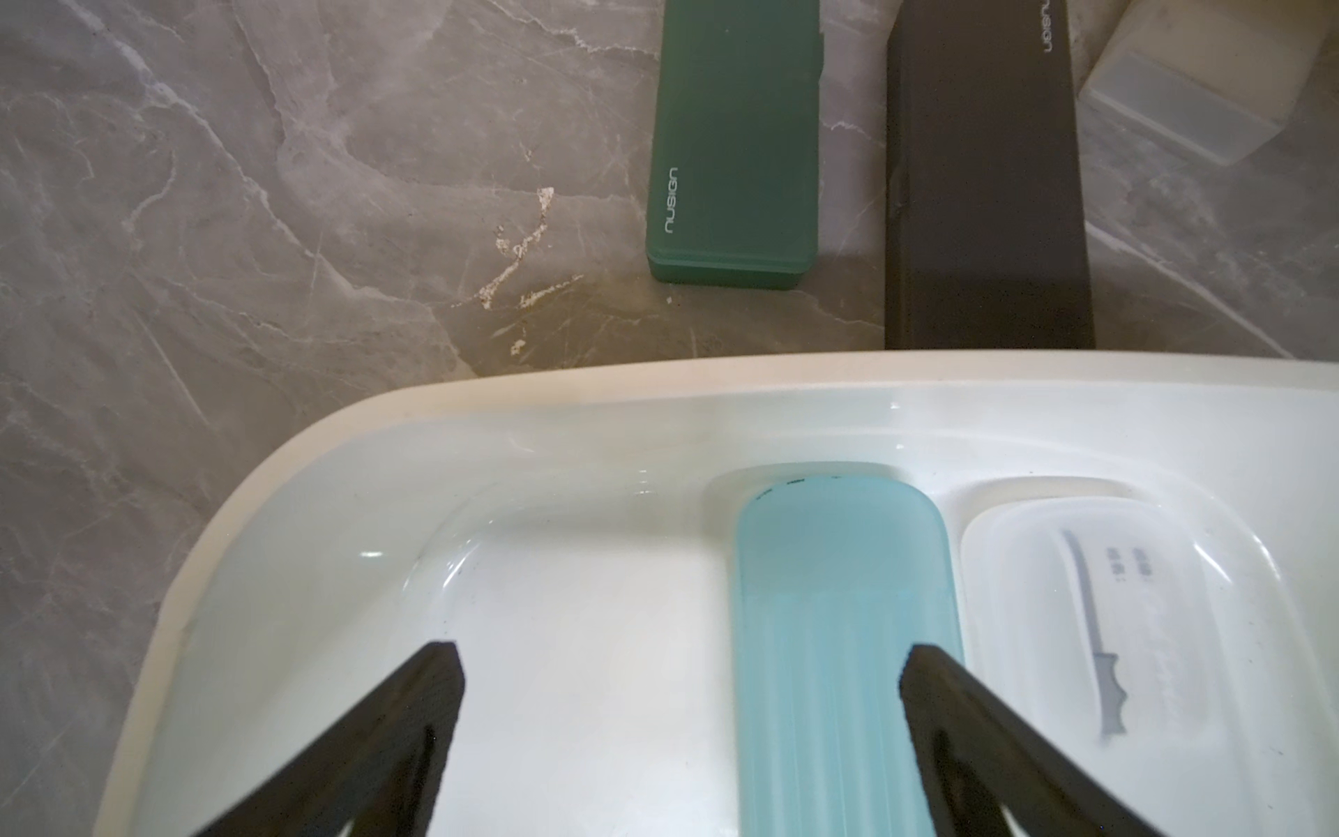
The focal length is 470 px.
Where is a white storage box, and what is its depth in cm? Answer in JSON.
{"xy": [581, 379], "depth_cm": 11.4}
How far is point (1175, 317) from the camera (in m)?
0.20
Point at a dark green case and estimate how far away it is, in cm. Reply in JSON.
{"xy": [736, 138], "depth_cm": 19.4}
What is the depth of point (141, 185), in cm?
21.8
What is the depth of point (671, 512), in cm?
18.5
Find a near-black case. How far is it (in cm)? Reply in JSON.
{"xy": [986, 181], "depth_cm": 18.8}
